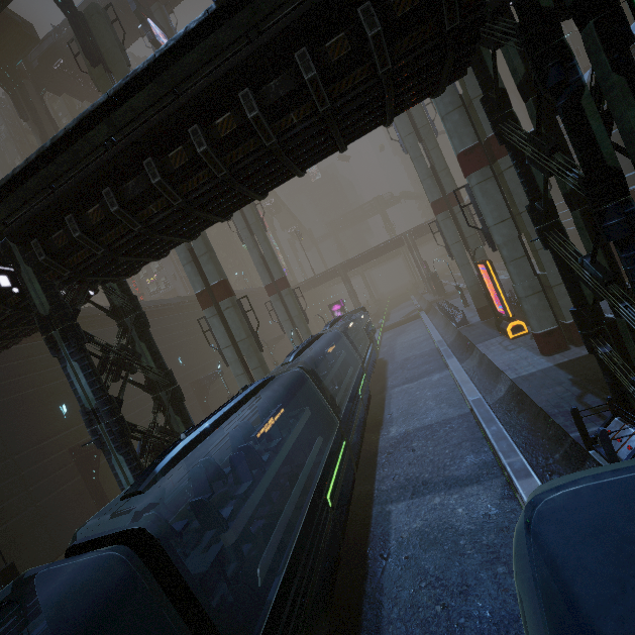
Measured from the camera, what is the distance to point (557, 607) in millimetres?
2219

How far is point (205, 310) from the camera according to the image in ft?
62.5

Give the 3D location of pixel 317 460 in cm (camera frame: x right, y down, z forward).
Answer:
(0, 494, 1112)

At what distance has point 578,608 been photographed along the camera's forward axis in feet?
7.17

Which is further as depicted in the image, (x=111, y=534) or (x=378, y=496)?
(x=378, y=496)

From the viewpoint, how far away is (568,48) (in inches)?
223

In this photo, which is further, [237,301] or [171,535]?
[237,301]

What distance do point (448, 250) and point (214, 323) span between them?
18.5 meters

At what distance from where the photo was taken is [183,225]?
9128 millimetres

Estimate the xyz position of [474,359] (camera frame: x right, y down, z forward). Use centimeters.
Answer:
(995, 268, 2045)

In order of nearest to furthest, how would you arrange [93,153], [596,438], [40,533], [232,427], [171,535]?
1. [171,535]
2. [93,153]
3. [596,438]
4. [40,533]
5. [232,427]

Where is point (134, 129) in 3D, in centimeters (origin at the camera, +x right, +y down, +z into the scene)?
(-409, -420, 722)

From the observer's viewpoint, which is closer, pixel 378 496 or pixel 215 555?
pixel 215 555

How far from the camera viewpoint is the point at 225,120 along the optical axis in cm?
689

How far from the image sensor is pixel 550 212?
8.26 metres

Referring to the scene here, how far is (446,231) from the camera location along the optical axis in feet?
82.2

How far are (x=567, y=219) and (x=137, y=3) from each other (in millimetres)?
42106

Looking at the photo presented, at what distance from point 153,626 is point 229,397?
82.4ft

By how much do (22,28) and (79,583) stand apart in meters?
45.5

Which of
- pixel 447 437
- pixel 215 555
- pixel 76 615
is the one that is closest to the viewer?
pixel 76 615

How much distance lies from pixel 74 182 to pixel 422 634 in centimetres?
1317

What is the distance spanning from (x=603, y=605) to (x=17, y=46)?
49643 millimetres

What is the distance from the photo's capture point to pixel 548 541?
2.17 m
